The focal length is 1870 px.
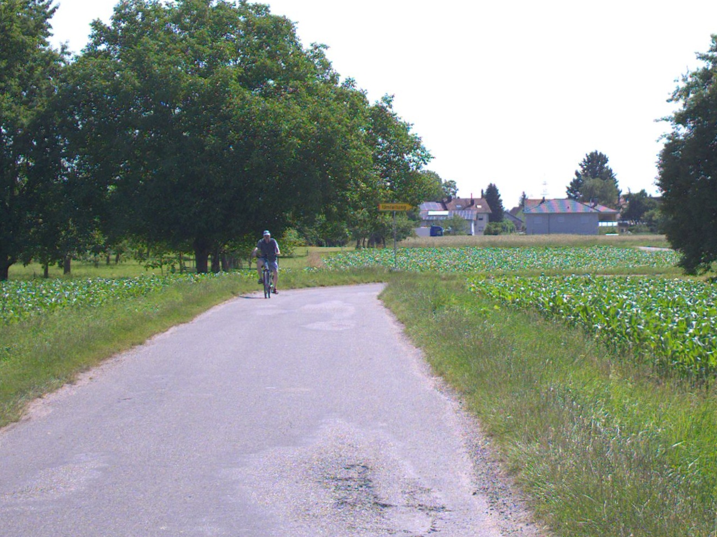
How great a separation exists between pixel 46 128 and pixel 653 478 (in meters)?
72.7

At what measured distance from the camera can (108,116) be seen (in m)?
79.1

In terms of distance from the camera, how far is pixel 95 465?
1199 cm

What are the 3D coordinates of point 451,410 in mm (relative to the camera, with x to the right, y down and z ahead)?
(764, 1160, 15400)

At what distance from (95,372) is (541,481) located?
33.9ft

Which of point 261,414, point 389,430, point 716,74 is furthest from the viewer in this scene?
point 716,74

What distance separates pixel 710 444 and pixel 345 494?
2091 millimetres

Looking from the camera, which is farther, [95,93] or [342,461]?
[95,93]

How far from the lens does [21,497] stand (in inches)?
427

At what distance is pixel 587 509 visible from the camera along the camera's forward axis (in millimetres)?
9268

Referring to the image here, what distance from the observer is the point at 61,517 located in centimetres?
988

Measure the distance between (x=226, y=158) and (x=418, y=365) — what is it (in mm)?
56635

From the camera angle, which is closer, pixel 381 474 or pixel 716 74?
pixel 381 474

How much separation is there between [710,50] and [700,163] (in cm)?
579

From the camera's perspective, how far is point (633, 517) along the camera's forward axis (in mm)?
8505

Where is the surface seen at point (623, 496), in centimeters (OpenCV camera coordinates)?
(127, 109, 898)

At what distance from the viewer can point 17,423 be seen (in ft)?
49.7

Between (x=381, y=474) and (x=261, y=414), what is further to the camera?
(x=261, y=414)

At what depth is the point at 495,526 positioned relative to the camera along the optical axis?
954 cm

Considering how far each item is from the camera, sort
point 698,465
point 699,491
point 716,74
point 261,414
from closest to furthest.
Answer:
point 699,491 < point 698,465 < point 261,414 < point 716,74

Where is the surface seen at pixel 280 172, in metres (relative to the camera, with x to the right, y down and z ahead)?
(-3.17, -3.88, 76.67)

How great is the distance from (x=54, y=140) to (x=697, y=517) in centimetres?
7399

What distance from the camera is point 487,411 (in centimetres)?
1502
